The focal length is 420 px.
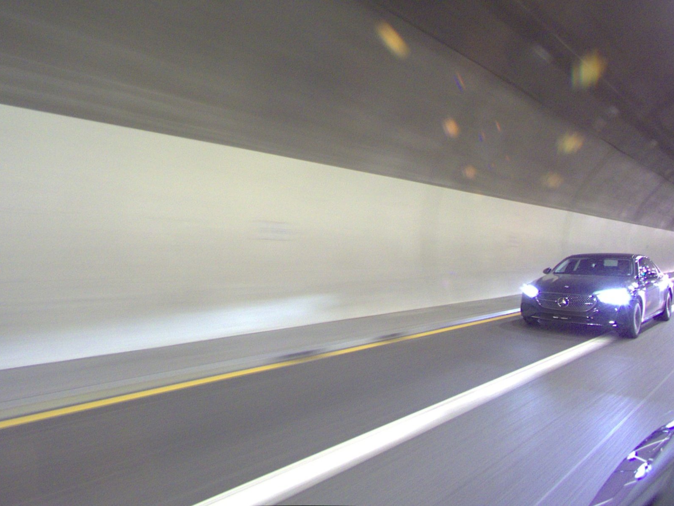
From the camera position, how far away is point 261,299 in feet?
23.5

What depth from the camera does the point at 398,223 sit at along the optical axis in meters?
10.1

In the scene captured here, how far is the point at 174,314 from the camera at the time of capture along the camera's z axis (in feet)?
19.8

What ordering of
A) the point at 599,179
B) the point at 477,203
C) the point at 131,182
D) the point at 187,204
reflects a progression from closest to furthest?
the point at 131,182 < the point at 187,204 < the point at 477,203 < the point at 599,179

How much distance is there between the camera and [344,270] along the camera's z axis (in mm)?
8692

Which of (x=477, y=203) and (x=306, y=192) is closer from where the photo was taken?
(x=306, y=192)

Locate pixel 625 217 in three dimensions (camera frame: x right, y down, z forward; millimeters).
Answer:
(15082, -1786, 23147)

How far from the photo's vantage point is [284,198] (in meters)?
7.65

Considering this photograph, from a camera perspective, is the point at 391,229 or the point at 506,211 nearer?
the point at 391,229

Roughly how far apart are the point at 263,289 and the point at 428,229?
5316 millimetres

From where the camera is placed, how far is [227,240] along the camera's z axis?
6843 millimetres

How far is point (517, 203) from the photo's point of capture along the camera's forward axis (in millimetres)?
14266

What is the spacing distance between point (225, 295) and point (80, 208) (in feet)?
8.02

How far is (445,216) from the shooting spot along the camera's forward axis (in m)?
11.4

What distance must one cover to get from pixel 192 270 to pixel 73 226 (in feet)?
5.73

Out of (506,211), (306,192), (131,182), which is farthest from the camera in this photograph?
(506,211)

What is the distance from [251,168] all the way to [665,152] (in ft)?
69.6

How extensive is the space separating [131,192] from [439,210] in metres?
7.86

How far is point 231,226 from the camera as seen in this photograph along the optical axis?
22.7ft

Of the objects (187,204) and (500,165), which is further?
(500,165)

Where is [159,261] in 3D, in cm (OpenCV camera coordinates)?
(-264, 12, 605)

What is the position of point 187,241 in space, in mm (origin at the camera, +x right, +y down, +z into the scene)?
(-2340, -167, 6357)

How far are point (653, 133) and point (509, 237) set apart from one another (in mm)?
8627
